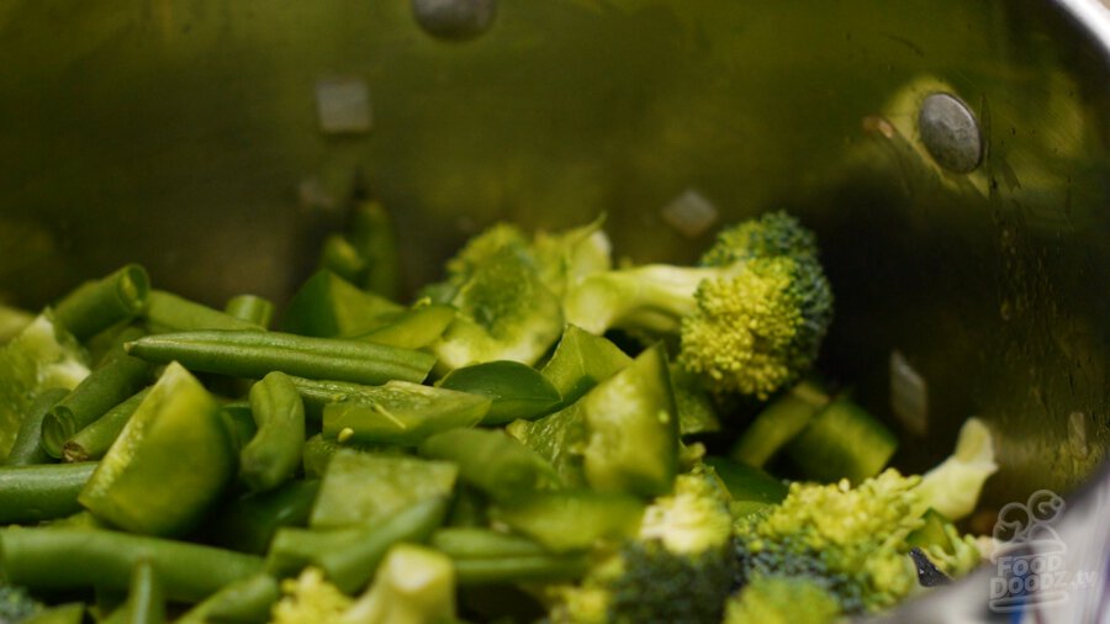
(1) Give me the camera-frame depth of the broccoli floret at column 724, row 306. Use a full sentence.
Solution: The camera sees the broccoli floret at column 724, row 306 at a depth of 30.6 cm.
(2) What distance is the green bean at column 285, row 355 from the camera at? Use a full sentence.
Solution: The green bean at column 285, row 355 sits 28.0 cm from the camera.
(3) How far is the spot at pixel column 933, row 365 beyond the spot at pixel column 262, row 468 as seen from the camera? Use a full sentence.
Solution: The spot at pixel column 933, row 365 sits deeper in the scene than the spot at pixel column 262, row 468, by 6.2 cm.
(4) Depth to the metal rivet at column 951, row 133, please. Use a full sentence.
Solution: The distance between the camera and the metal rivet at column 951, row 133 comes out to 29.4 cm.
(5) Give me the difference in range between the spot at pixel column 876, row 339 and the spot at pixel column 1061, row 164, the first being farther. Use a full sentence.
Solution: From the viewpoint, the spot at pixel column 876, row 339 is farther than the spot at pixel column 1061, row 164 by approximately 4.9 cm.
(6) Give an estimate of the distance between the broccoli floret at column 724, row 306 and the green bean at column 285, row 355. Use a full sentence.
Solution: The actual distance between the broccoli floret at column 724, row 306 and the green bean at column 285, row 355 is close to 8.1 cm.
